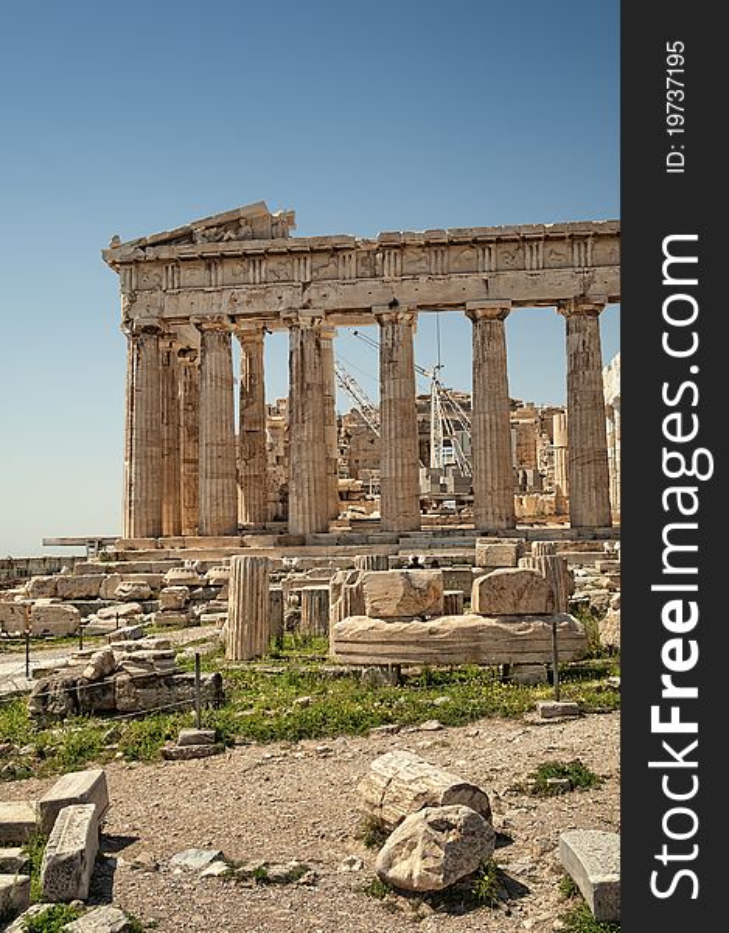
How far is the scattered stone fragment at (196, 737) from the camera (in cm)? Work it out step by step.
Edges: (177, 737), (216, 736)
Real size ≈ 40.6 cm
Apparent size = sqrt((216 - 177)^2 + (737 - 736)^2) = 39 px
Focal length ≈ 970 px
Distance from the camera = focal length * real size / apparent size = 970 * 40.6 / 39 = 1009.8 cm
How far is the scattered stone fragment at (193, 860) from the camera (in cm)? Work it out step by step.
Edges: (170, 860), (221, 860)
Real size ≈ 38.3 cm
Apparent size = 221 - 170 = 51 px
Distance from the camera = focal length * real size / apparent size = 970 * 38.3 / 51 = 728.5 cm
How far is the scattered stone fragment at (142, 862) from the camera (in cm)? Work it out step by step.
Edges: (129, 862), (159, 862)
Real size ≈ 21.6 cm
Apparent size = 159 - 129 = 30 px
Distance from the camera = focal length * real size / apparent size = 970 * 21.6 / 30 = 698.4 cm
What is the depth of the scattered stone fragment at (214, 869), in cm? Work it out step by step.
Edges: (203, 870), (230, 869)
Real size ≈ 19.3 cm
Apparent size = sqrt((230 - 203)^2 + (870 - 869)^2) = 27 px
Distance from the camera = focal length * real size / apparent size = 970 * 19.3 / 27 = 693.4 cm
